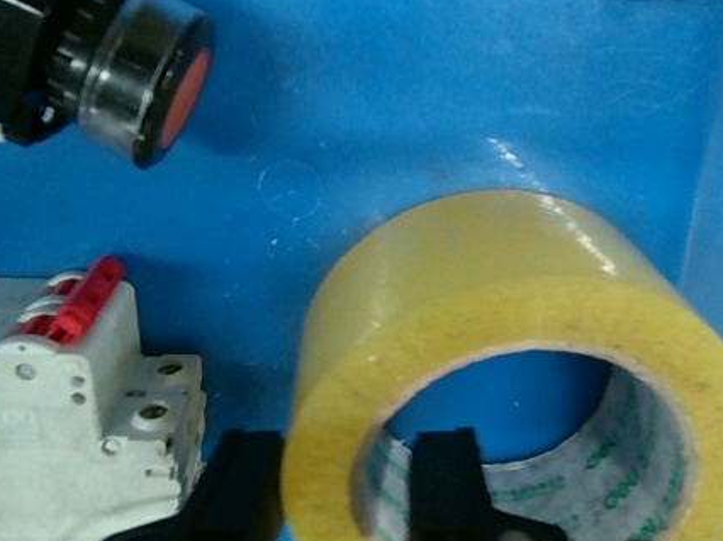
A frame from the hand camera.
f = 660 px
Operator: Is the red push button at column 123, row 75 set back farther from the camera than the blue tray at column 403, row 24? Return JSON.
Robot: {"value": false}
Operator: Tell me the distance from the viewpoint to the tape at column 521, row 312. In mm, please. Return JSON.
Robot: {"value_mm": 125}
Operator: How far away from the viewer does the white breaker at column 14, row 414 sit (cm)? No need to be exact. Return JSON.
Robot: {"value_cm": 15}
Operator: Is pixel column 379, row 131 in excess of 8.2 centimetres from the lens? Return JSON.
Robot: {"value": true}
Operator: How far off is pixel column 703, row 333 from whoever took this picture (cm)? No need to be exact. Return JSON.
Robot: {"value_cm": 13}
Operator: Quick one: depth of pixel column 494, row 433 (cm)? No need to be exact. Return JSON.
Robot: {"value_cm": 21}
